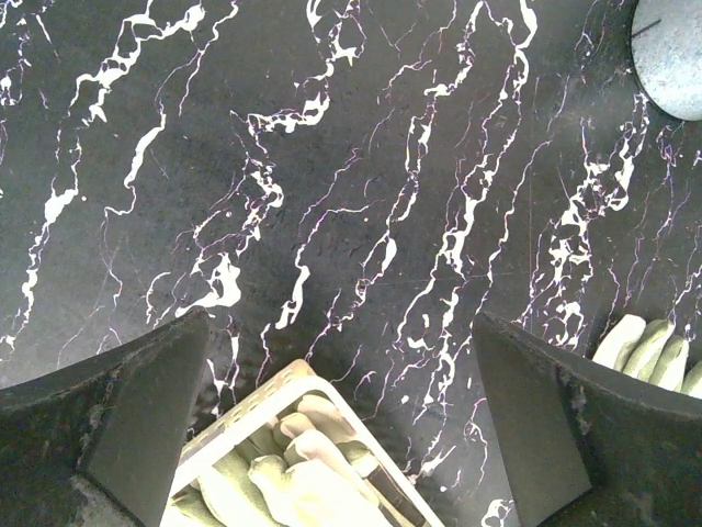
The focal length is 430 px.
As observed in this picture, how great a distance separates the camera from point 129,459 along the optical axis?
0.096 m

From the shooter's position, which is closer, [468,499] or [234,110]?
[234,110]

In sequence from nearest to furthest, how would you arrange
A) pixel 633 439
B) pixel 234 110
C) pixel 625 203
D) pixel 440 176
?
pixel 633 439
pixel 234 110
pixel 440 176
pixel 625 203

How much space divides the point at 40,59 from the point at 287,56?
0.168 meters

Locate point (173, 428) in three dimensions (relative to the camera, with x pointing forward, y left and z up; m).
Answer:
(0.120, 0.047, -0.045)

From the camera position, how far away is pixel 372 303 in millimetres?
347

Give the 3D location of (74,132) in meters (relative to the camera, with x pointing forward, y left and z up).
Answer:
(0.294, 0.186, 0.093)

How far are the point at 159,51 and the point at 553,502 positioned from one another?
1.122ft

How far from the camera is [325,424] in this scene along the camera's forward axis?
0.994 ft

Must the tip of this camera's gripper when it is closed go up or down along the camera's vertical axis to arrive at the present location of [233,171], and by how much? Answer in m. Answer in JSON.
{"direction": "up", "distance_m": 0.089}

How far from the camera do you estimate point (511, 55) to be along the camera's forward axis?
36.0 cm

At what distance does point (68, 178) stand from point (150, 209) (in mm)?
57

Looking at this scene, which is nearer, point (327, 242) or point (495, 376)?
point (495, 376)

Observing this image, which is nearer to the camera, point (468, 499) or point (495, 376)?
point (495, 376)

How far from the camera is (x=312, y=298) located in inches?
13.25

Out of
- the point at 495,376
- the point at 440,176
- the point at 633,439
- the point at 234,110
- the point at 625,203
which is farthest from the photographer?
the point at 625,203

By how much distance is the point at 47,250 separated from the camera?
0.968ft

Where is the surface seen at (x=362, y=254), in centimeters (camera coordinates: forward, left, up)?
(34.3, -1.6, 1.1)

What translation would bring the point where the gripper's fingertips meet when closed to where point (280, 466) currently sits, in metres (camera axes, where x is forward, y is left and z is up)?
(0.116, 0.038, -0.105)

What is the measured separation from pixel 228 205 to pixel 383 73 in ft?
0.524

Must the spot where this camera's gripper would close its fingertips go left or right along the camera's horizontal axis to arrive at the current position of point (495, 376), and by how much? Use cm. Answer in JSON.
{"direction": "right", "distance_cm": 4.7}

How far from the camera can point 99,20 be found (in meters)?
0.293

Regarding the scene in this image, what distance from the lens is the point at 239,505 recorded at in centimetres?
27.8

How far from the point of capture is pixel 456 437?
371mm

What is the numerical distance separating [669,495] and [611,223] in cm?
39.2

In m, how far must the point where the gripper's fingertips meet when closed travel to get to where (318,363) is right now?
0.201

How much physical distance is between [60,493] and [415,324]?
0.994 ft
